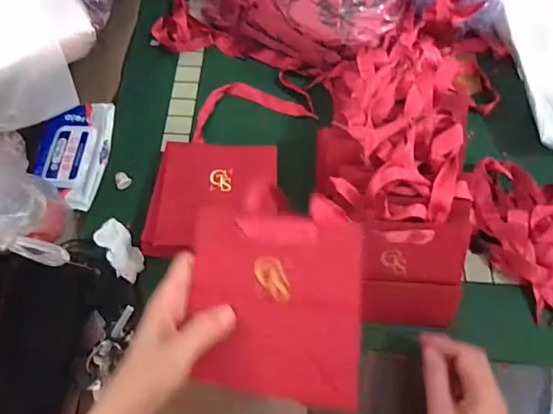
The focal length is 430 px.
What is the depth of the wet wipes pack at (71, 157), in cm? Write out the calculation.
Edges: (108, 103), (74, 210)
Real size: about 16.0 cm
Size in pixels = sqrt((108 - 74)^2 + (210 - 103)^2) = 112 px
Distance from the camera = focal length * real size / size in pixels = 430 * 16.0 / 112 = 61.4 cm
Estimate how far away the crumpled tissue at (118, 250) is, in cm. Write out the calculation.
Edges: (99, 227), (136, 280)
Real size: about 8.0 cm
Size in pixels = sqrt((136 - 99)^2 + (280 - 227)^2) = 65 px
Distance from the camera = focal length * real size / size in pixels = 430 * 8.0 / 65 = 52.9 cm
